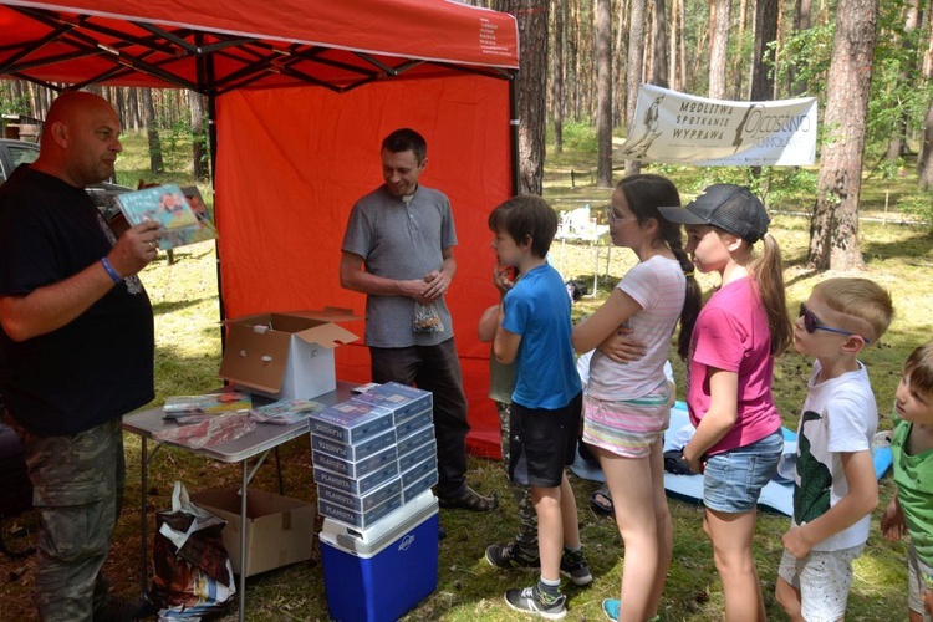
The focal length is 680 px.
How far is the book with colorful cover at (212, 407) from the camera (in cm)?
273.4
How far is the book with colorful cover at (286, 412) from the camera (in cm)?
268.6
